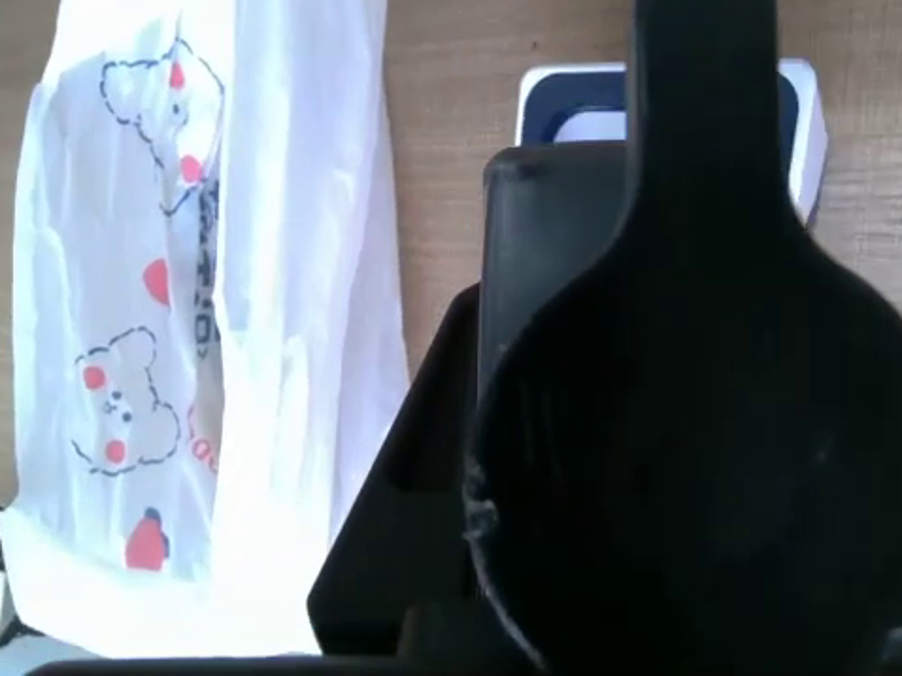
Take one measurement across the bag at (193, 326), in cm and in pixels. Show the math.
Actual size ≈ 18.5 cm
Opposite edges: (14, 326), (400, 326)
Size in the image = 400 − 14 = 386 px
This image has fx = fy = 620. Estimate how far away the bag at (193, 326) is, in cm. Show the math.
Depth = focal length × actual size / size in the image = 620 × 18.5 / 386 = 29.7 cm
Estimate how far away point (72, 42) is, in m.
0.29
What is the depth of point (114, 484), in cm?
29.5
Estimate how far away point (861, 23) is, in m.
0.22
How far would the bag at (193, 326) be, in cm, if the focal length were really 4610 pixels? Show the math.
Depth = focal length × actual size / size in the image = 4610 × 18.5 / 386 = 220.9 cm
